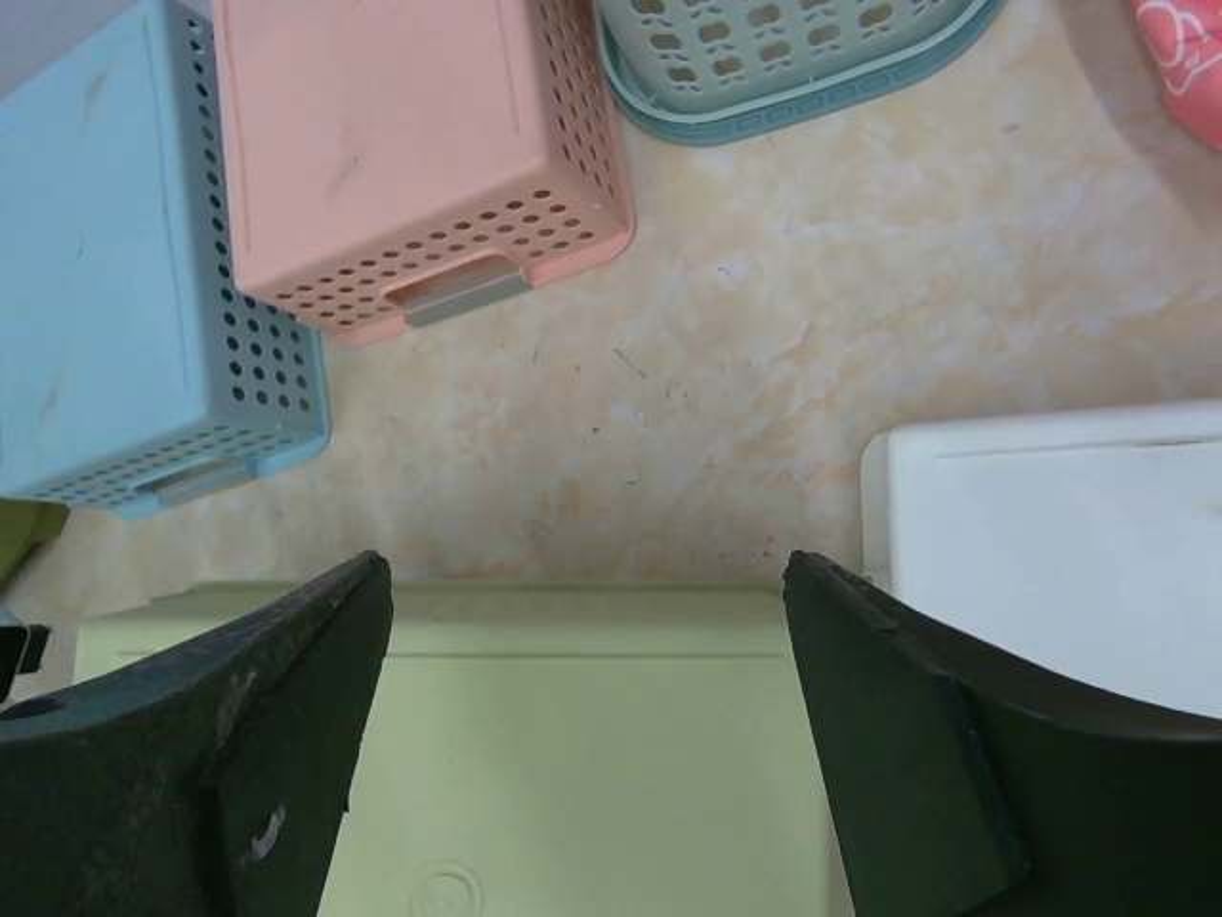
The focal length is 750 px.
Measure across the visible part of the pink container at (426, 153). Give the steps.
Actual size ≈ 20.8 cm
Edges: (232, 176), (620, 148)
Size in pixels = √((620 − 232)² + (176 − 148)²) = 389 px
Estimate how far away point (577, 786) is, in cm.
24.8
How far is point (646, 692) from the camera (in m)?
0.242
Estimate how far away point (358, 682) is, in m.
0.127
